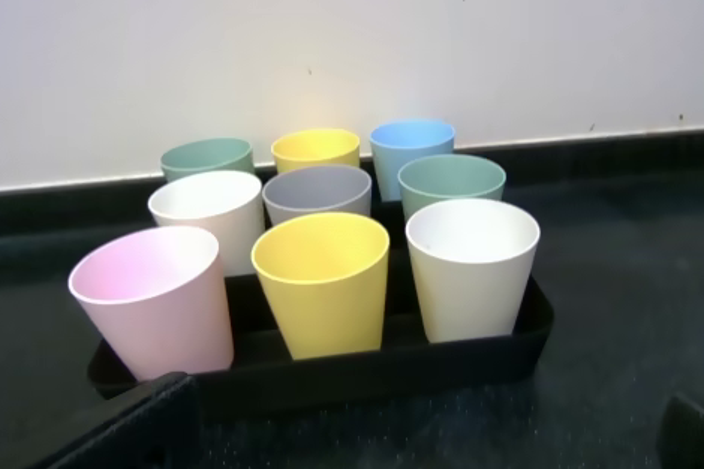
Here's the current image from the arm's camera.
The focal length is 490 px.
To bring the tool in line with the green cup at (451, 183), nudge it right.
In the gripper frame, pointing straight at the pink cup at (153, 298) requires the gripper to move down.
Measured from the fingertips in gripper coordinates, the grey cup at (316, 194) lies 85 millimetres left, 44 millimetres down and 278 millimetres forward.
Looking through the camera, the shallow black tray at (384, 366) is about 264 millimetres away.
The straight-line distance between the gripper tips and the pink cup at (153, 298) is 182 millimetres.
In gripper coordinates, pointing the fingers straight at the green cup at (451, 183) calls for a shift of 17 millimetres right and 38 millimetres down.
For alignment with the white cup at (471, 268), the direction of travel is right.
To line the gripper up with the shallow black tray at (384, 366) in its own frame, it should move 20 millimetres left and 93 millimetres down.
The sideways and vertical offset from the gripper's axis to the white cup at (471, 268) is 24 millimetres right and 38 millimetres down.
